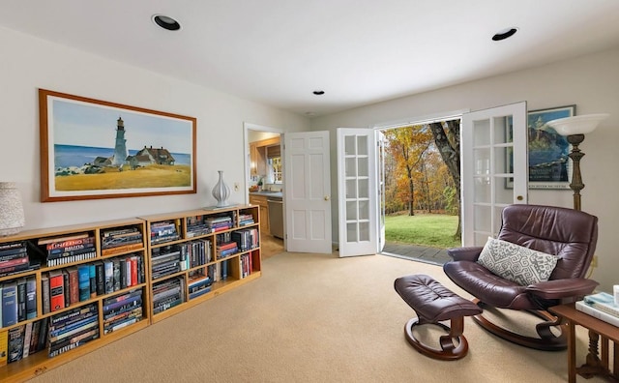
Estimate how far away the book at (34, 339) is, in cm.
179.7
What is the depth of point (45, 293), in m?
1.74
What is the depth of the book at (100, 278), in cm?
196.8
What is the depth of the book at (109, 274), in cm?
200.0
